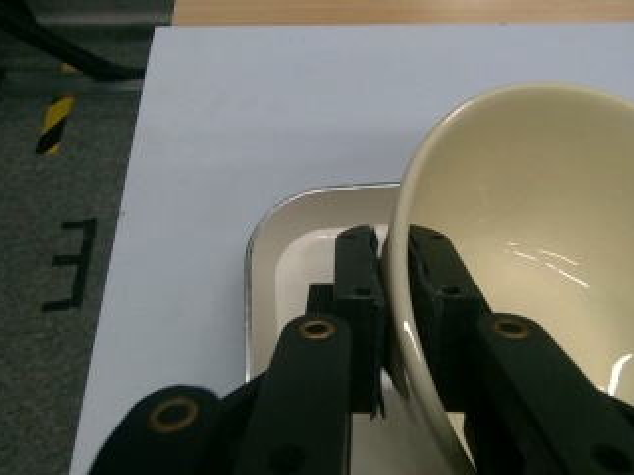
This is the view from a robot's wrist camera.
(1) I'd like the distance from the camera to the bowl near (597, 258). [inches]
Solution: approx. 4.9 inches
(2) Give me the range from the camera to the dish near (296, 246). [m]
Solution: approx. 0.170 metres
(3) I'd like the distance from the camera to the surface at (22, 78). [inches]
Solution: approx. 44.2 inches
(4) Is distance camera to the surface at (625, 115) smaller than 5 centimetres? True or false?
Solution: false
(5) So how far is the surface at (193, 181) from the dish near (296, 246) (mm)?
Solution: approx. 56 millimetres
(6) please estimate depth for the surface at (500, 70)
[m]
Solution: approx. 0.229 metres
